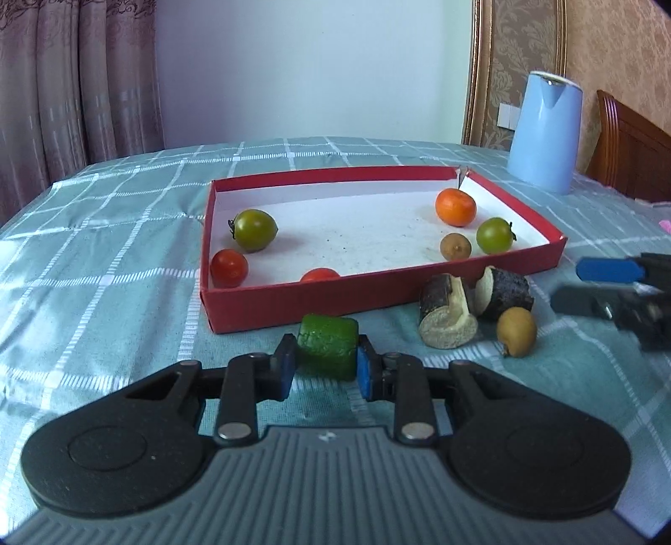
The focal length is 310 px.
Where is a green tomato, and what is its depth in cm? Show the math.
Location: (252, 227)
Endpoints: (241, 212), (266, 246)
Size in pixels = sqrt((266 - 241)^2 + (246 - 212)^2) = 42 px
Physical size ≈ 3.4 cm
Distance from the camera = focal length * physical size / size in pixels = 310 * 3.4 / 42 = 25.1 cm
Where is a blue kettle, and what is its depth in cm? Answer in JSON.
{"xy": [544, 150], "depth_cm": 45.4}
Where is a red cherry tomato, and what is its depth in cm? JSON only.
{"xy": [229, 267], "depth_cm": 19.8}
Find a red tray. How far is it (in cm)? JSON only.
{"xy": [385, 226], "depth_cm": 29.4}
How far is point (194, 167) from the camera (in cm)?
44.7
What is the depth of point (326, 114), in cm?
107.1
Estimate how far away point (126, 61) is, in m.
0.796
